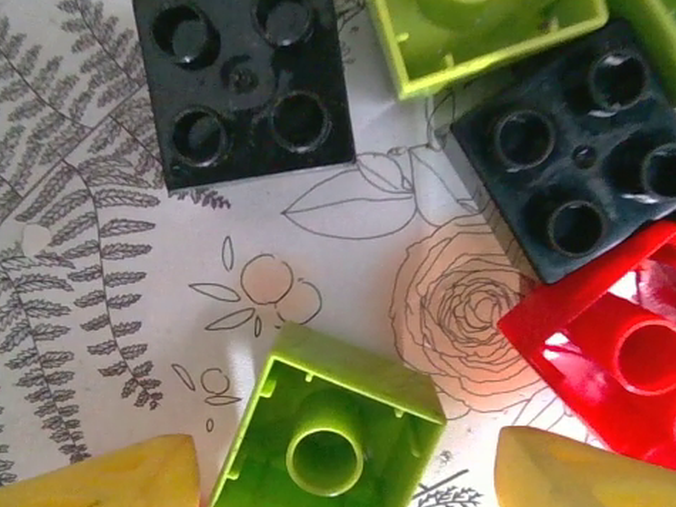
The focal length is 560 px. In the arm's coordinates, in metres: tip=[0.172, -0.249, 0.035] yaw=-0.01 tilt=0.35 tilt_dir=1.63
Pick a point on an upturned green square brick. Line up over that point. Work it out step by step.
Upturned green square brick: at (329, 447)
Where the gripper would land: (347, 455)
Error right in the picture ≈ -0.003 m
Error up in the picture ≈ -0.002 m
Picture right, in the arm's axes = (cos(yaw), sin(yaw)) = (cos(-0.01), sin(-0.01)) = (1.000, -0.010)
Picture up, in the arm's axes = (-sin(yaw), cos(yaw)) = (0.010, 1.000)
Move = error right * picture right + error up * picture up = -0.003 * (1.000, -0.010) + (-0.002) * (0.010, 1.000) = (-0.003, -0.002) m
Target = tip + move = (0.172, -0.249) + (-0.003, -0.002) = (0.169, -0.251) m
Distance to move = sqrt((-0.003)^2 + (-0.002)^2) = 0.004 m
Lined up to begin with (within 0.02 m)? 0.004 < 0.02, so yes
